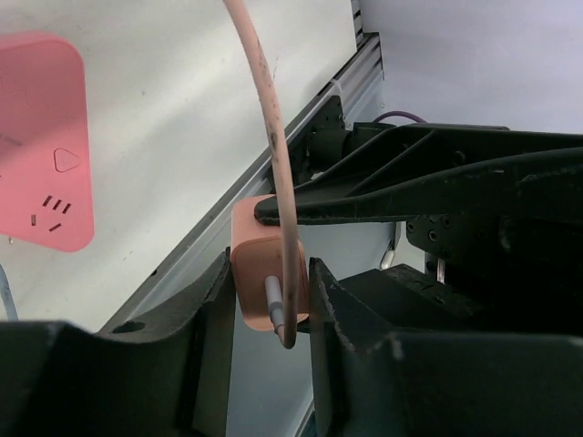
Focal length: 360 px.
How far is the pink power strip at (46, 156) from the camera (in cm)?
21.4
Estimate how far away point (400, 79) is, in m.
0.688
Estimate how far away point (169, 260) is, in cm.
35.7
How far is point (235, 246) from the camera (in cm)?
12.7
